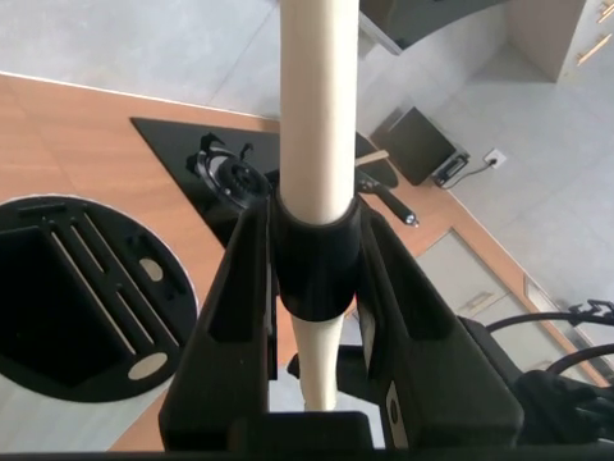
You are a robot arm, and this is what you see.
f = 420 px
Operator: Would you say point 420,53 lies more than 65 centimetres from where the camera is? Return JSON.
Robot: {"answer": true}
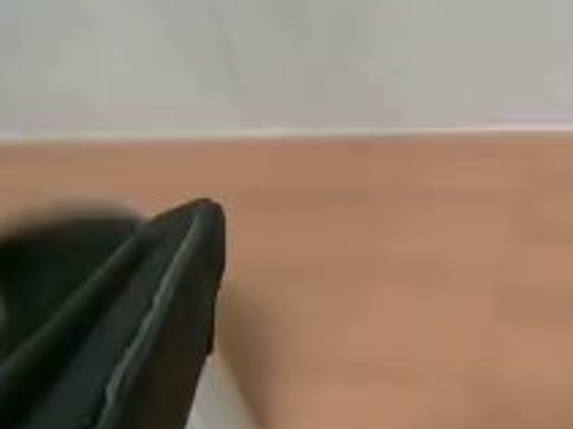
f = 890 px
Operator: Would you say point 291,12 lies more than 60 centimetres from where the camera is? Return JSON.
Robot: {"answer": true}
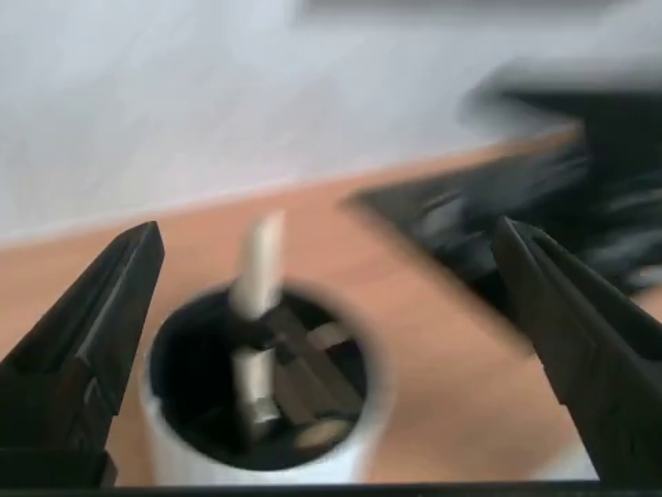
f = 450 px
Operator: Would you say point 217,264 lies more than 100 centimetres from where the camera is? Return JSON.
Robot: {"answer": false}
